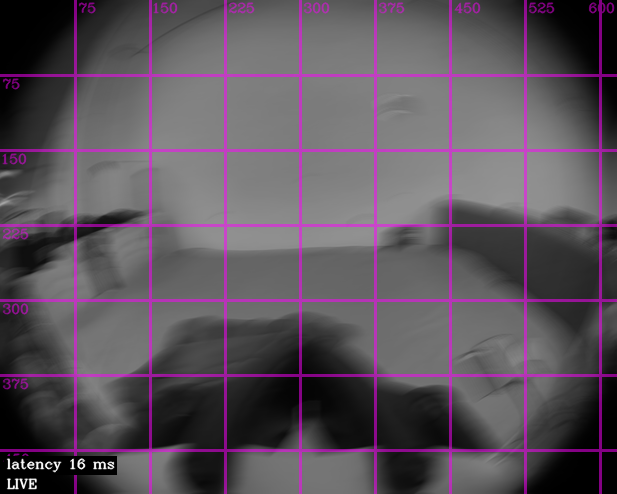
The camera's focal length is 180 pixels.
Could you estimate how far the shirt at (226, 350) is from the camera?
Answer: 36.7 cm
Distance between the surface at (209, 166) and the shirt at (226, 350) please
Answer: 125.3 cm
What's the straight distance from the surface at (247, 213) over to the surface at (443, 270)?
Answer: 122.3 cm
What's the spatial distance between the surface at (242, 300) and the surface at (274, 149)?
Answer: 94.4 cm
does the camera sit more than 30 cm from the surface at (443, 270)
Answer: yes
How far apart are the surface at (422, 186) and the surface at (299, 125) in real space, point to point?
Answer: 91.1 cm
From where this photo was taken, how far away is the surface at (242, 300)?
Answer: 62.3 cm
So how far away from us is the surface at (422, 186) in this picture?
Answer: 105.5 cm
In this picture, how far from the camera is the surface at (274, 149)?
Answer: 107.1 cm
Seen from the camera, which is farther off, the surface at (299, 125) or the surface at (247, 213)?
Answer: the surface at (247, 213)
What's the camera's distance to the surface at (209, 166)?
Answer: 112.9 cm
